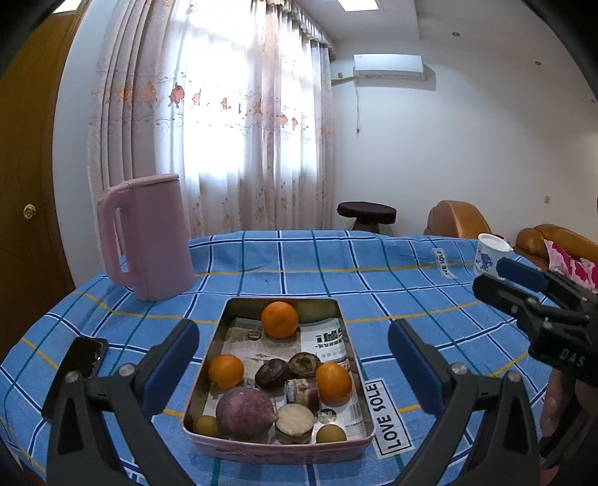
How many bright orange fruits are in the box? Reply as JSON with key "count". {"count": 3}
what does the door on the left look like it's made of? brown wood
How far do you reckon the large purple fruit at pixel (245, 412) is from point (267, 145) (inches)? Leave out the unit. 63.3
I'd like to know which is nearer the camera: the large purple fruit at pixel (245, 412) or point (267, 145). large purple fruit at pixel (245, 412)
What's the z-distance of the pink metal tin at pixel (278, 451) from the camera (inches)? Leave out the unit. 4.7
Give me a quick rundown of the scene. A table with a blue checked cloth holds a newspaper-lined box of assorted round produce, plus a pink jug, a dark phone-like object and a white cup. Black gripper parts reach in from the bottom and right edges. Behind the table are a curtained window, a wall-mounted air conditioner, brown seating and a door.
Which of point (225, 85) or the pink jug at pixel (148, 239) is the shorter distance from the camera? pink jug at pixel (148, 239)
